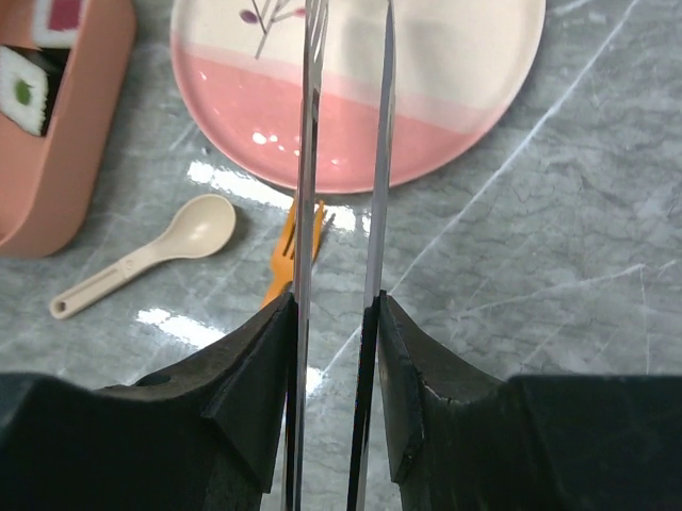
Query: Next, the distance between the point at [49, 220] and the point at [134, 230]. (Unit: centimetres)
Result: 4.3
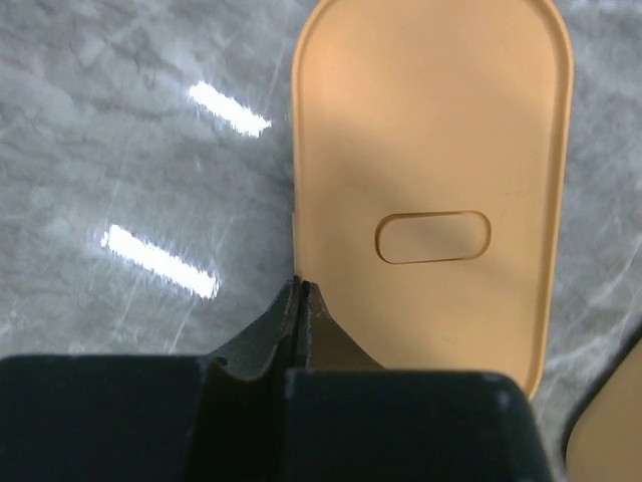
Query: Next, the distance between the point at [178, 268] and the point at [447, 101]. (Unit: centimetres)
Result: 12.2
